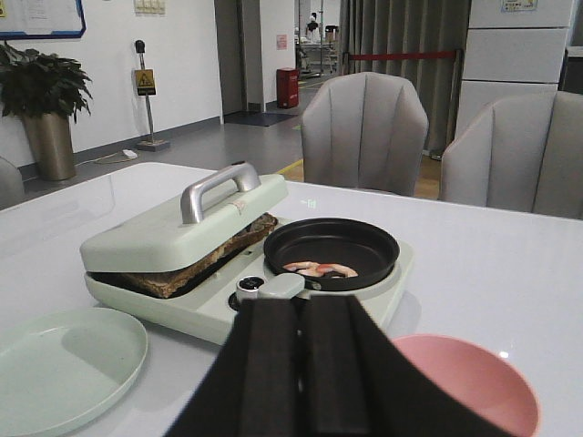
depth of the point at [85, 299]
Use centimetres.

59.0cm, roughly.

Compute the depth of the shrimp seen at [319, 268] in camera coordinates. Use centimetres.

Looks like 51.3cm.

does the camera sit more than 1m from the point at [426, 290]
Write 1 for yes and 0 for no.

0

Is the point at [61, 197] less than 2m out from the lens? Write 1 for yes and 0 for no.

1

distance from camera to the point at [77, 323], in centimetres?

52.3cm from the camera.

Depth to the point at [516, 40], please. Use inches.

Estimated at 110.7in.

